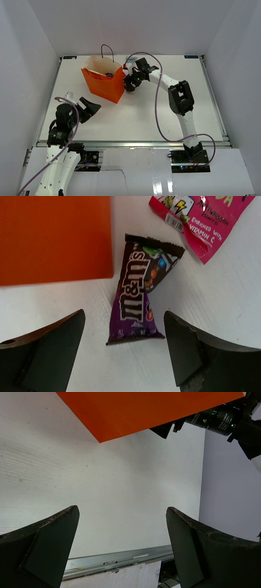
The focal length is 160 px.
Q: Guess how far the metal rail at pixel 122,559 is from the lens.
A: approximately 0.420 metres
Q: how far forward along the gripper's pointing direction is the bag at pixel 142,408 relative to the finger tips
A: approximately 0.166 metres
